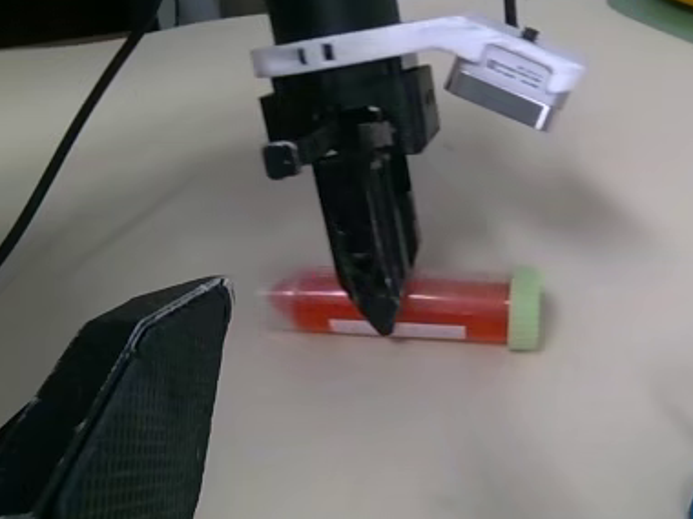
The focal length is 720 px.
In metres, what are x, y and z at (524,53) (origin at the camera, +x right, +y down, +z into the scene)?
(0.061, -0.070, 0.241)

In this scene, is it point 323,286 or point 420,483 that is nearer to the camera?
point 420,483

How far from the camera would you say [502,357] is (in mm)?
289

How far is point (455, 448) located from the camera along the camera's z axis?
0.255 meters

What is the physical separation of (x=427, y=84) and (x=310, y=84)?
0.154ft

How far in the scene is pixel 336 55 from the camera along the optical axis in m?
0.243

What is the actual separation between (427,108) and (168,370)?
0.208 m

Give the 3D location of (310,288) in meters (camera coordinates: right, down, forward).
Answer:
(-0.014, 0.012, 0.303)

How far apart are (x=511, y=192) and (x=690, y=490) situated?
195 millimetres

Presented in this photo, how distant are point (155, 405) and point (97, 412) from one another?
0.011 meters

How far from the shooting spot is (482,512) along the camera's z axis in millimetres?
235

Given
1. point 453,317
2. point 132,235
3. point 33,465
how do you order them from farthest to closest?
1. point 132,235
2. point 453,317
3. point 33,465

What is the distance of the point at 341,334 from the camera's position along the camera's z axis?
0.305 metres

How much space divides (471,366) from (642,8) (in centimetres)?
53.3

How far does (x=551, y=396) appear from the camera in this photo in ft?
0.891

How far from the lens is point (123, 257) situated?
36.1 cm

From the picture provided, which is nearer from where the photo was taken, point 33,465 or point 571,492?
point 33,465

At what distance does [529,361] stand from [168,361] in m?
0.228

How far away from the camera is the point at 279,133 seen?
266 millimetres

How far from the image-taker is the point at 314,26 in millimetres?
254

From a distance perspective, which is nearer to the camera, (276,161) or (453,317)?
(276,161)

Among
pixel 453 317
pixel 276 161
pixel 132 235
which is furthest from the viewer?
pixel 132 235

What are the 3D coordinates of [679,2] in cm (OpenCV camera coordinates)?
(32.8, -25.4, 67.9)
